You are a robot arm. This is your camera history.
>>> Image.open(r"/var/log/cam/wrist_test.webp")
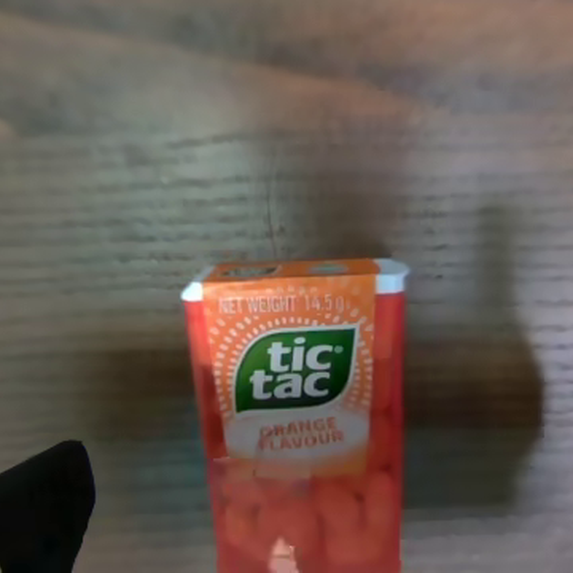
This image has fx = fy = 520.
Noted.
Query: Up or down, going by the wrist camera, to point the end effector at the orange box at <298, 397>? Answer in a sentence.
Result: The answer is up.
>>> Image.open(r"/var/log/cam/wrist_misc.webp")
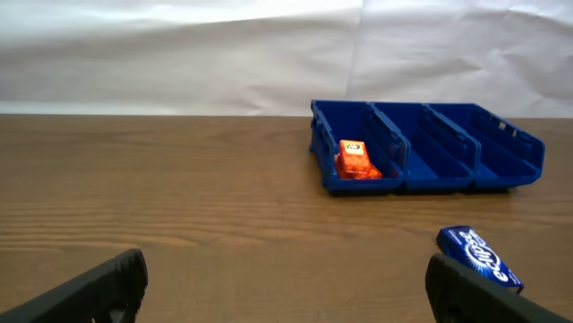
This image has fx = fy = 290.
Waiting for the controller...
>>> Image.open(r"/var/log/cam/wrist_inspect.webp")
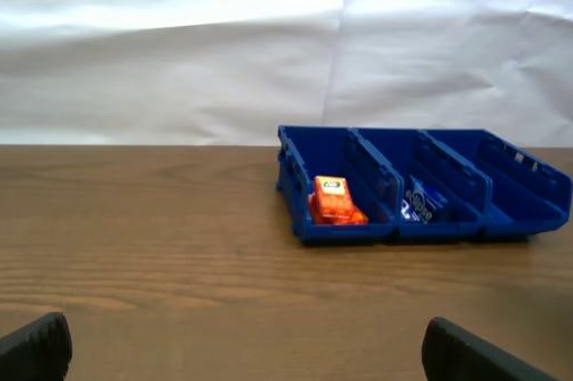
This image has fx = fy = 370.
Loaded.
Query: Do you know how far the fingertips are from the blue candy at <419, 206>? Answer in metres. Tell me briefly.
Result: About 0.410 meters.
